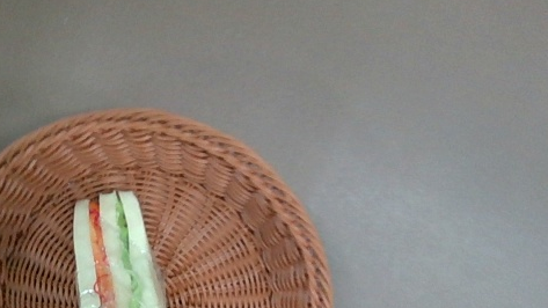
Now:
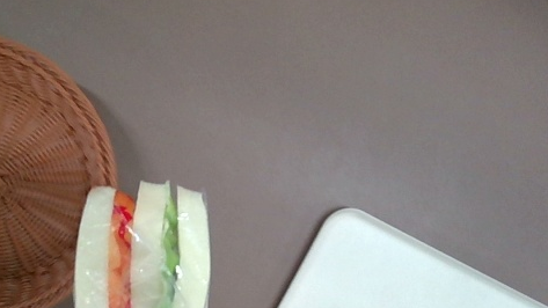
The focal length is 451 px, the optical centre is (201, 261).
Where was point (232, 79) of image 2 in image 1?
[468, 163]
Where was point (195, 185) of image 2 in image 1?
[409, 304]
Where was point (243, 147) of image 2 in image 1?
[478, 253]
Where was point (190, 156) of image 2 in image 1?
[405, 266]
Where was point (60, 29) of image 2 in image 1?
[240, 98]
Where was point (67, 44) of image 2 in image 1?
[248, 118]
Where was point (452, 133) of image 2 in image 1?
out of view
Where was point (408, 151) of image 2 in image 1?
out of view
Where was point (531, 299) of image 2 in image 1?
out of view
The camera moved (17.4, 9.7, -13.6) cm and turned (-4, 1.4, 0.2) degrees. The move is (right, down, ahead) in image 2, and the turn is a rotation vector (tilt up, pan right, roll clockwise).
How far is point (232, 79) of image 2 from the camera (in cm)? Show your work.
Match in image 1: (468, 163)
Lens distortion: small
With the camera's turn undone = (468, 163) rotated by (4, -1.4, -0.2) degrees = (457, 130)
Parallax in x = 457 - 232 = 225 px
Pixels from centre = 457 - 201 = 256 px
Depth = (focal length * move right - pixels from centre * move ahead) / parallax = (451 * 17.4 - 256 * (-13.6)) / 225 = (7847.4 - (-3481.6)) / 225 = 11329 / 225 = 50.4 cm
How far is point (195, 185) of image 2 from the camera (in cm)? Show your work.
Match in image 1: (409, 304)
Lens distortion: small
With the camera's turn undone = (409, 304) rotated by (4, -1.4, -0.2) degrees = (395, 271)
Parallax in x = 395 - 195 = 200 px
Pixels from centre = 395 - 201 = 194 px
Depth = (focal length * move right - pixels from centre * move ahead) / parallax = (451 * 17.4 - 194 * (-13.6)) / 200 = (7847.4 - (-2638.4)) / 200 = 10485.8 / 200 = 52.4 cm
